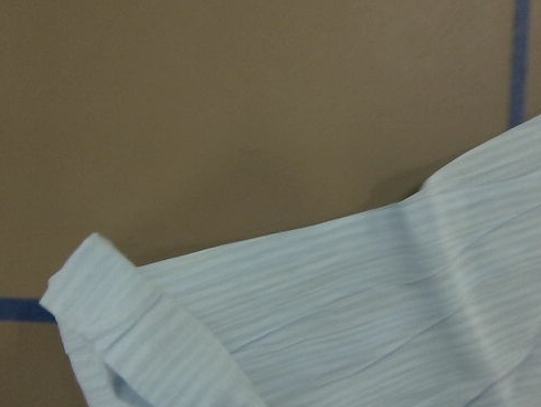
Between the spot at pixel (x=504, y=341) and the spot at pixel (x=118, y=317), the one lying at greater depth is the spot at pixel (x=504, y=341).
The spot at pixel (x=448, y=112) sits twenty-nine centimetres from the camera.
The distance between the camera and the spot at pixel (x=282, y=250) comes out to twenty-four centimetres.
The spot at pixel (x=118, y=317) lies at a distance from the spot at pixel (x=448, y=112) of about twenty centimetres.
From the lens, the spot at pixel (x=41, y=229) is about twenty-three centimetres away.
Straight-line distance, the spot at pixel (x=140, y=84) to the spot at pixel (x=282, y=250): ten centimetres.
